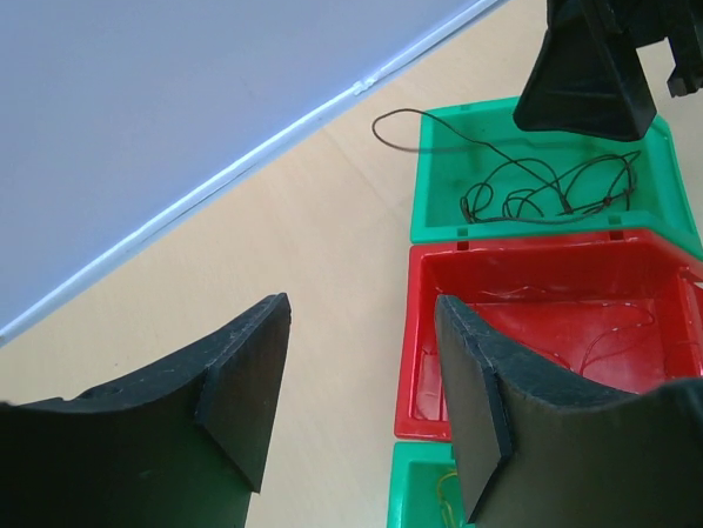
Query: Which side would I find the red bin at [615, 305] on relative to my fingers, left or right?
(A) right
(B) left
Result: (A) right
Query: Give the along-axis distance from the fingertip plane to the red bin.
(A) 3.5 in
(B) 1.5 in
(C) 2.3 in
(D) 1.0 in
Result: (A) 3.5 in
